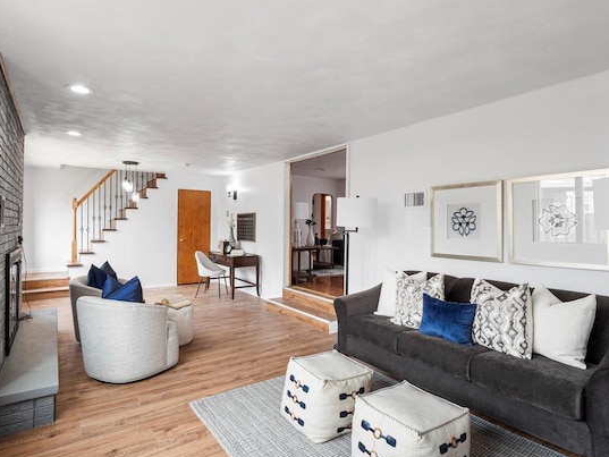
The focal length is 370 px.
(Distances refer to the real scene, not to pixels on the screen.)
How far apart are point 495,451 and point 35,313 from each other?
4.96 meters

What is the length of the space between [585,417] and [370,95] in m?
2.64

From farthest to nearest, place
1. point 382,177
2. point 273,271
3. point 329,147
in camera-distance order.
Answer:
point 273,271 → point 329,147 → point 382,177

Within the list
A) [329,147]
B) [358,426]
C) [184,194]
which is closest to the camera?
[358,426]

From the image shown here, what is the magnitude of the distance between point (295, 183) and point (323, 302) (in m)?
4.61

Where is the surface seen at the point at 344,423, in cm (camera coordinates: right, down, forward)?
(26, 126, 237)

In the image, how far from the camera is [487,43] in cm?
225

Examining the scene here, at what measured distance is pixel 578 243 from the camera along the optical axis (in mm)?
2783

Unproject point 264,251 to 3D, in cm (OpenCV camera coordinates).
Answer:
(-75, 43, 698)

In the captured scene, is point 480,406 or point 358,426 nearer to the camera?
point 358,426

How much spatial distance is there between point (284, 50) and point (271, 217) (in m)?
4.49

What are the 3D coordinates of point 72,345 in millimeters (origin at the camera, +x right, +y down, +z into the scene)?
(-2600, 1307, 4117)

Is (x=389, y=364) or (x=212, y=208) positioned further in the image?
(x=212, y=208)

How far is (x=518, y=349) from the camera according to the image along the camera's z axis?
251 centimetres

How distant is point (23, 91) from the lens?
10.2 ft

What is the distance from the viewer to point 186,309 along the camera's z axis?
4.11 meters

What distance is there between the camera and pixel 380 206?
4458 millimetres

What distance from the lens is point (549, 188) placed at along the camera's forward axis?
2953mm

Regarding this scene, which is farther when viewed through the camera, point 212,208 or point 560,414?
point 212,208

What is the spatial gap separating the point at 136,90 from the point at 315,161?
4231 millimetres

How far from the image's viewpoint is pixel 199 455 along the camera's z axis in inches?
87.0

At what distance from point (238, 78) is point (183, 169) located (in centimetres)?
504

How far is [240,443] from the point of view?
2316 millimetres
